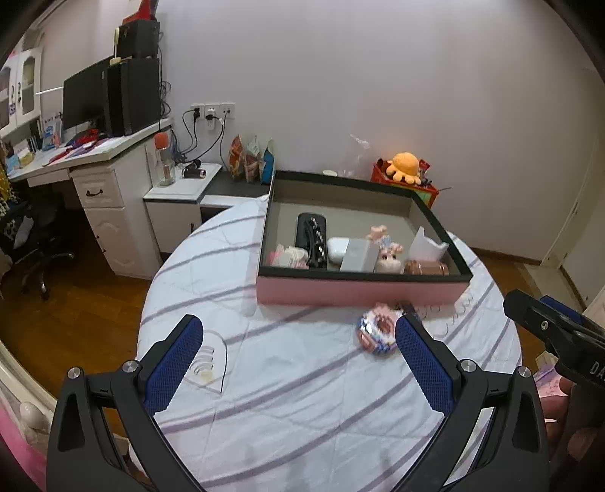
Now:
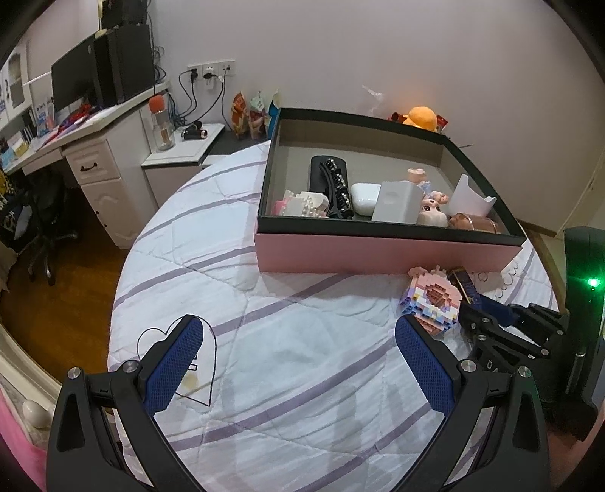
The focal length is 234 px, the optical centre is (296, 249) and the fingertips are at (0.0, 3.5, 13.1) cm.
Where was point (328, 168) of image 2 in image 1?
[310, 226]
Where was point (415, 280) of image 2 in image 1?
[370, 313]
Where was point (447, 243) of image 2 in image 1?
[399, 284]
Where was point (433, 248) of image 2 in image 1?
[386, 288]
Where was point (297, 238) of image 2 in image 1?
[285, 280]
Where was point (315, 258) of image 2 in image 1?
[297, 295]
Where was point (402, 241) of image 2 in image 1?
[361, 283]
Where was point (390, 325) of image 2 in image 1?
[351, 343]
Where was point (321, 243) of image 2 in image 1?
[301, 284]
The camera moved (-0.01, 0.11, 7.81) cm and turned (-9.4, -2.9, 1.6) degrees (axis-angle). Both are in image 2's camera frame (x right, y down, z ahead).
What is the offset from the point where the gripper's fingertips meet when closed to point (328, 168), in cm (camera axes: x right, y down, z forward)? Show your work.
Same point in image 1: (310, 226)
Lens distortion: too large to triangulate
Depth by eye: about 23.8 cm
Right of the camera: about 3.3 cm
Down from the camera: about -8.6 cm
From the fingertips = (right, down, depth) - fingertips = (3.3, -8.6, 23.8) - (0.0, 3.5, 13.1) = (3.3, -12.1, 10.7) cm
Would the fingertips close on that exact spot? no
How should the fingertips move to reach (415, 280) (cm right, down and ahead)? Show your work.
Same point in image 1: (370, 313)
Lens distortion: too large to triangulate
Depth by eye: about 17.0 cm
Right of the camera: about 9.5 cm
Down from the camera: about 2.5 cm
From the fingertips = (right, down, depth) - fingertips = (9.5, 2.5, 17.0) - (0.0, 3.5, 13.1) = (9.5, -1.0, 3.9) cm
Would the fingertips close on that exact spot? no
